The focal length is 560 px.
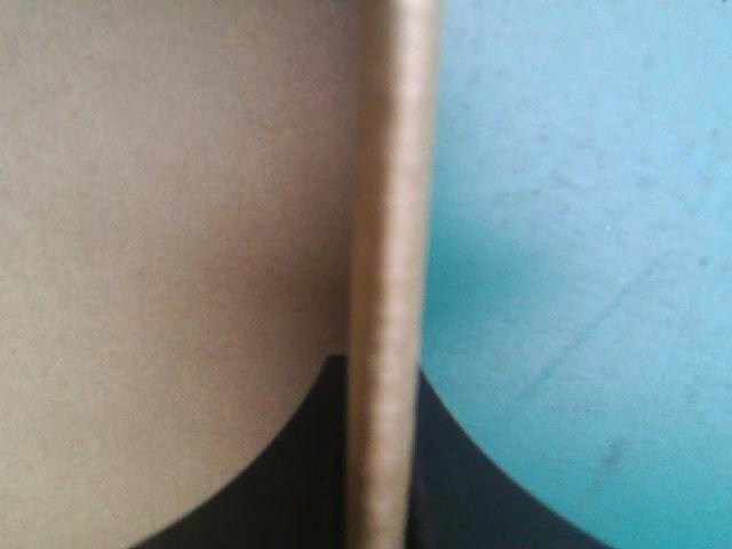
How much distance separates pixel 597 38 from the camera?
0.441 feet

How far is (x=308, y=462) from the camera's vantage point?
0.258 feet

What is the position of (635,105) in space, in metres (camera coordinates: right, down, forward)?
(0.065, -0.034, 0.137)

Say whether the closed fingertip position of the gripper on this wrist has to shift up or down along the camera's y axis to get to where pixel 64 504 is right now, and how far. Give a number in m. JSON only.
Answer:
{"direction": "down", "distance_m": 0.044}

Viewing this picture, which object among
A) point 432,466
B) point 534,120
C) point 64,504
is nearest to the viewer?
point 432,466

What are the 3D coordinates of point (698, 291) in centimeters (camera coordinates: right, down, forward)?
(8.6, 1.1, 14.7)

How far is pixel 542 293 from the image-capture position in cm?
15.0

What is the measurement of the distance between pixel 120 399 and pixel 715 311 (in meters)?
0.162

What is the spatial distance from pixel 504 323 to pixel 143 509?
11.8 centimetres

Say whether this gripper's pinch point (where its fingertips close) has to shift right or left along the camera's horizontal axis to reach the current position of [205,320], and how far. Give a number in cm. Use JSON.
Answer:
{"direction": "left", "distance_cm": 4.4}

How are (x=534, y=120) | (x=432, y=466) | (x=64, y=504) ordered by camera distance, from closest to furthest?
(x=432, y=466)
(x=534, y=120)
(x=64, y=504)

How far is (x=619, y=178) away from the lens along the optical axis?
5.58 inches

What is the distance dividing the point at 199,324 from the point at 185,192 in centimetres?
3.6

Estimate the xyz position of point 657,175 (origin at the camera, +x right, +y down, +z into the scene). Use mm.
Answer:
(72, -18, 141)

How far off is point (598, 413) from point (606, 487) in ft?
0.078

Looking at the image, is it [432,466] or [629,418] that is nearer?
[432,466]

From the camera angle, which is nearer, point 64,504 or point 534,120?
point 534,120

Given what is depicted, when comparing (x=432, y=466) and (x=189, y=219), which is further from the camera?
(x=189, y=219)

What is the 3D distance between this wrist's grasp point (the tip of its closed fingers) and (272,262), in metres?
0.046

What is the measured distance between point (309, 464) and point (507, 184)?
0.091 meters

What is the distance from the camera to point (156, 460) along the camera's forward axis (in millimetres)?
163

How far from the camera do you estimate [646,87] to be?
0.136 m

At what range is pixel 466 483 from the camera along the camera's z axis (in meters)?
0.074

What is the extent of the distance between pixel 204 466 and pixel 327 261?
7.1 cm

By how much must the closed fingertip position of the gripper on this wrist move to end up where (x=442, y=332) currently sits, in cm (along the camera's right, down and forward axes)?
(2.0, -0.9, 3.1)

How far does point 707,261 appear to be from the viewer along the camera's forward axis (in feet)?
0.477

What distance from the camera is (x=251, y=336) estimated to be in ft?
0.503
